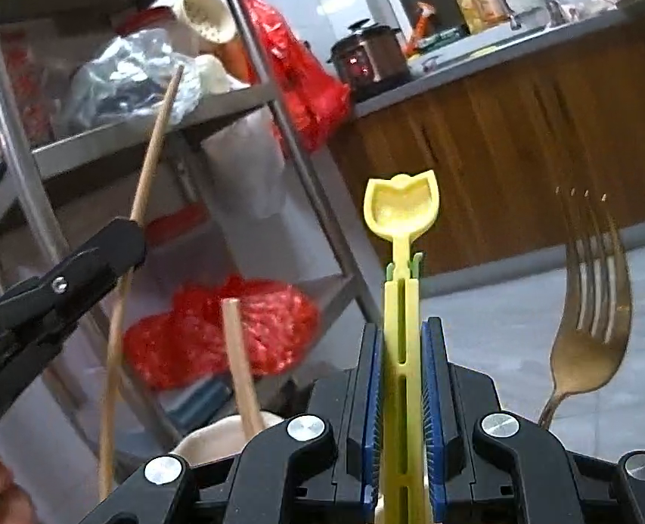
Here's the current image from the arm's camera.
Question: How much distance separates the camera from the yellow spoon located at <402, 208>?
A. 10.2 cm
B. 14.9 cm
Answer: B.

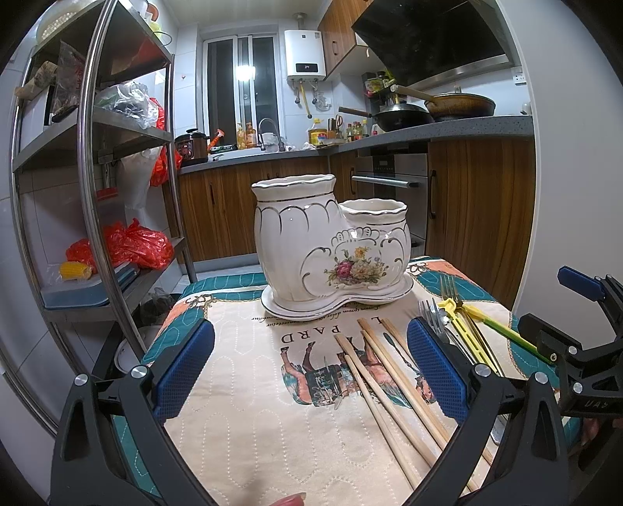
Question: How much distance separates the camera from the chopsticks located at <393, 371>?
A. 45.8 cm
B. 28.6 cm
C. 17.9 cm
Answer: C.

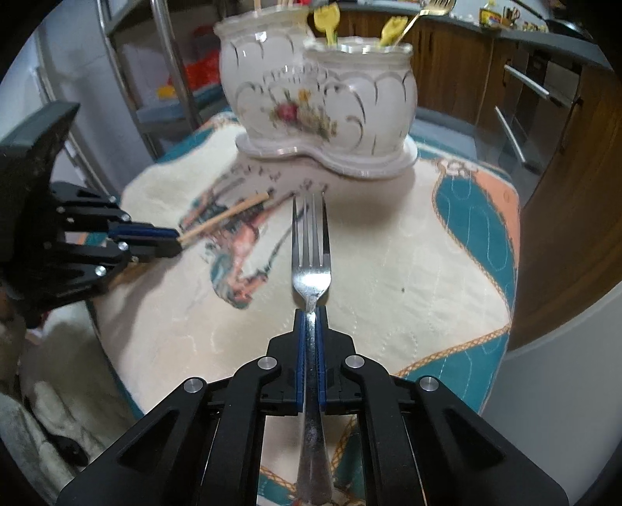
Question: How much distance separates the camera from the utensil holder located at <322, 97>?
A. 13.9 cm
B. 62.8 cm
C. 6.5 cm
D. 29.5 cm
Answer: A.

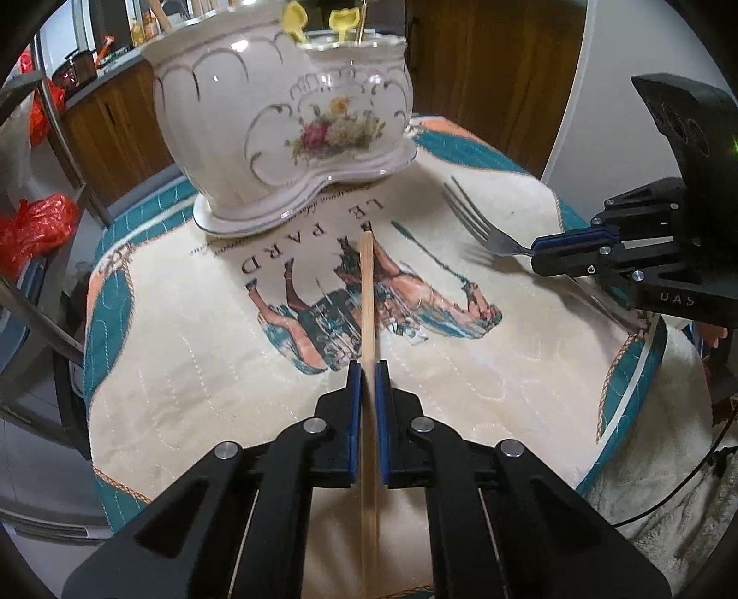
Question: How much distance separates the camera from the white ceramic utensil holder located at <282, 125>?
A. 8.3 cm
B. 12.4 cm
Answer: B.

